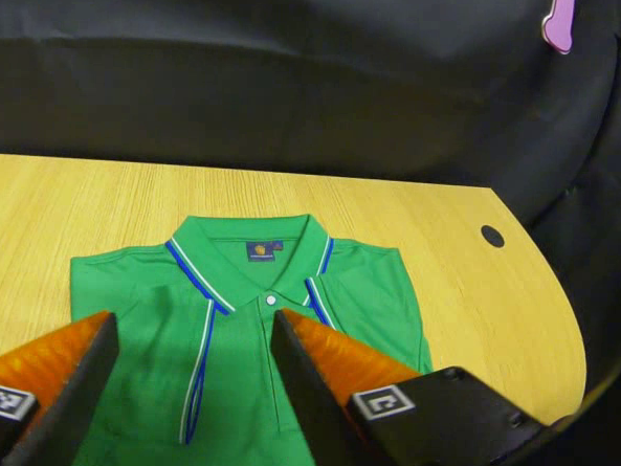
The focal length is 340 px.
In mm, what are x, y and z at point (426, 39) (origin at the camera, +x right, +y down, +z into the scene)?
(172, -261, 346)

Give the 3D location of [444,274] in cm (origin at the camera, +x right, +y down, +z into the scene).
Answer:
(17.4, 6.3, 40.2)

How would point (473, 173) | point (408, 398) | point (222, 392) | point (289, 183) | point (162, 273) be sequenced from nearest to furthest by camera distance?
point (408, 398), point (222, 392), point (162, 273), point (289, 183), point (473, 173)

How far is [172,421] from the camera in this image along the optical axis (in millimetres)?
187

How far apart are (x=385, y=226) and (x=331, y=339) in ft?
1.03

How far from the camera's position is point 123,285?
248 mm

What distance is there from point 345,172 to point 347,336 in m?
0.39

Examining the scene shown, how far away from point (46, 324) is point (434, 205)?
0.53 m

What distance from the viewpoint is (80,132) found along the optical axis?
1.054 ft

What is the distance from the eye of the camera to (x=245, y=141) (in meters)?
0.41

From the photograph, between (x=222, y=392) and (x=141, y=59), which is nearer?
(x=222, y=392)

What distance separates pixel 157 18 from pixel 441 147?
18.34 inches

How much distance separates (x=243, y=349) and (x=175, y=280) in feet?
0.30

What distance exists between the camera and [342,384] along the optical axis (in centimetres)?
10.2

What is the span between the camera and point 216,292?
0.911 feet

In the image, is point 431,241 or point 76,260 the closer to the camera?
point 76,260

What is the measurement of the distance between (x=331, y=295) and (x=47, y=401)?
267 millimetres

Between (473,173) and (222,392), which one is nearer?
(222,392)

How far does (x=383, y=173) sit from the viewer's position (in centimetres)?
52.6

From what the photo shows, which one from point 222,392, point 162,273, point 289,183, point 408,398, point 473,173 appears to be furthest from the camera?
point 473,173

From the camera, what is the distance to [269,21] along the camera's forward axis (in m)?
0.28

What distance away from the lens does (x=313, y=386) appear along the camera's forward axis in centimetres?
10.5

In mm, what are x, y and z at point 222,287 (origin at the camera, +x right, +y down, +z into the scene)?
(-74, 55, 283)
